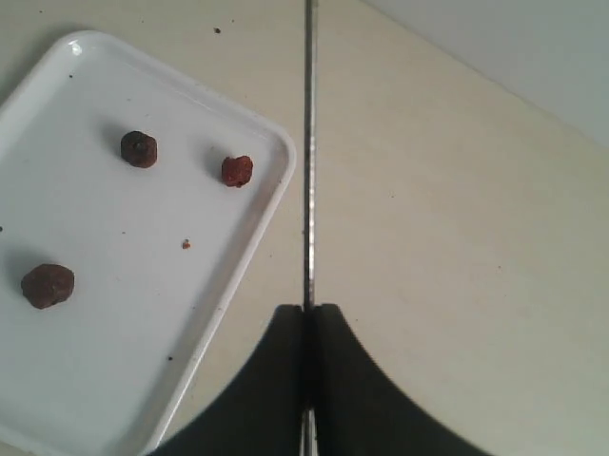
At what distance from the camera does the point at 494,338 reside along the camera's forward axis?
0.363m

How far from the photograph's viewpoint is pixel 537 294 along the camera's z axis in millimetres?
383

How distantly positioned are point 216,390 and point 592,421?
0.290m

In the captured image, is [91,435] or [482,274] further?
[482,274]

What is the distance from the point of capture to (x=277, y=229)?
0.342 m

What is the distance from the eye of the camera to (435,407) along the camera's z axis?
0.337 metres

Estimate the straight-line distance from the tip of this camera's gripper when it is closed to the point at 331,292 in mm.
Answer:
223

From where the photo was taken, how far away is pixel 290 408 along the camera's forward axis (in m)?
0.073

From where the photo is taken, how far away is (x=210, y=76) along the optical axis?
1.188 ft

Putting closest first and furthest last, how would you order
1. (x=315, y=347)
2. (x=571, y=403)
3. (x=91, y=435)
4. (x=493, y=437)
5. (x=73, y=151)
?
(x=315, y=347) → (x=91, y=435) → (x=73, y=151) → (x=493, y=437) → (x=571, y=403)

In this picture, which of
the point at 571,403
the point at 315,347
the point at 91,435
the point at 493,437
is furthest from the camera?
the point at 571,403

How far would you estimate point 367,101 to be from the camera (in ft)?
1.291

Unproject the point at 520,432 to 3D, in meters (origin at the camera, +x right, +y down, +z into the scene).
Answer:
(0.159, 0.165, 0.348)

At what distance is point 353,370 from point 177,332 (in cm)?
24.3

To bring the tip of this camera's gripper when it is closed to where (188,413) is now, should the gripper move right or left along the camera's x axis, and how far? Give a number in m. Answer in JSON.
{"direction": "left", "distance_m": 0.073}

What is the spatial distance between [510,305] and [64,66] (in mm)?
378

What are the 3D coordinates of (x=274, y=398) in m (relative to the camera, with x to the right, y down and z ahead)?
(-0.005, 0.030, 0.075)

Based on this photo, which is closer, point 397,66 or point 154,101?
point 154,101

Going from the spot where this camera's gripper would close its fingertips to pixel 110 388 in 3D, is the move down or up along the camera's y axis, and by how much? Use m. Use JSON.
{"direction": "down", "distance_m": 0.075}

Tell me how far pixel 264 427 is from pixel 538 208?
40.0 centimetres

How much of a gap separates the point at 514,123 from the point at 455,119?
0.060 meters

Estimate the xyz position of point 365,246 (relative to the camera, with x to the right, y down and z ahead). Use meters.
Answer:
(0.048, 0.029, 0.357)

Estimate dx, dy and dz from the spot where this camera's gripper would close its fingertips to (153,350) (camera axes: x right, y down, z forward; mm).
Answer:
(-96, 56, 178)

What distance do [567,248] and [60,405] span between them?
39.7cm

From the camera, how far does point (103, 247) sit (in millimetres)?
306

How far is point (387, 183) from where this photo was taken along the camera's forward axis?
0.377m

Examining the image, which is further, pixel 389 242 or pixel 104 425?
pixel 389 242
